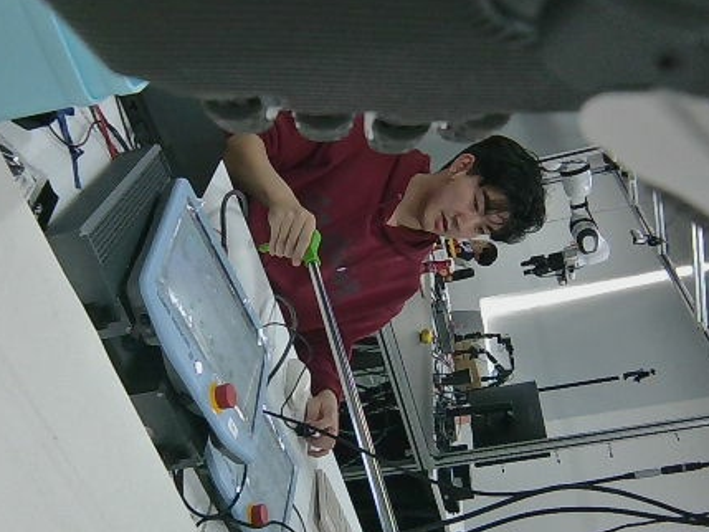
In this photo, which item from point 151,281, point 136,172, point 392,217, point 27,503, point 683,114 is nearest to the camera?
point 683,114

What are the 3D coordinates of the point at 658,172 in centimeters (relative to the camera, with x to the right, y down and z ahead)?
(6.6, -2.0, 17.1)

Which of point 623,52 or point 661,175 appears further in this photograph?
point 661,175

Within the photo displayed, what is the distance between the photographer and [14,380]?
535mm

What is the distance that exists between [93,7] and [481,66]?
0.146 feet

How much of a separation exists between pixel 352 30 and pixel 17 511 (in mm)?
520

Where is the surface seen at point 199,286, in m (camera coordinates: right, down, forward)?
(-0.178, 0.024, 0.867)

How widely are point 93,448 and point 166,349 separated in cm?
16.4

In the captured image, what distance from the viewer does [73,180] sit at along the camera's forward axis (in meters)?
0.819

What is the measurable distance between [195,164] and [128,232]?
1.129 ft

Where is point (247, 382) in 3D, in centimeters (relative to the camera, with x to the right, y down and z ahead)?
(-13.5, 14.7, 95.2)

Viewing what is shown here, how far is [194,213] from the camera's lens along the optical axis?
898mm

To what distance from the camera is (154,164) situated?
89.1 cm

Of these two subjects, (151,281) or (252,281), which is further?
(252,281)

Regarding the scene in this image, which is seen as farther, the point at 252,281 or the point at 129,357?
the point at 252,281

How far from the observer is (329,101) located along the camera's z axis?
0.100 metres

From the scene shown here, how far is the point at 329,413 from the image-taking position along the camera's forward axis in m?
1.439

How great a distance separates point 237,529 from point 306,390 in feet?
1.729

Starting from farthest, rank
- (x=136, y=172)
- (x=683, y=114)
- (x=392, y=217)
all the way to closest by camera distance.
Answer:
1. (x=392, y=217)
2. (x=136, y=172)
3. (x=683, y=114)

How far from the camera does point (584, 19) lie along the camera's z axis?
0.081 metres

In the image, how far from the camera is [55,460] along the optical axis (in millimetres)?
562

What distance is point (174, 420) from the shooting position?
2.671 feet

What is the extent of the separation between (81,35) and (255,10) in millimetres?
23
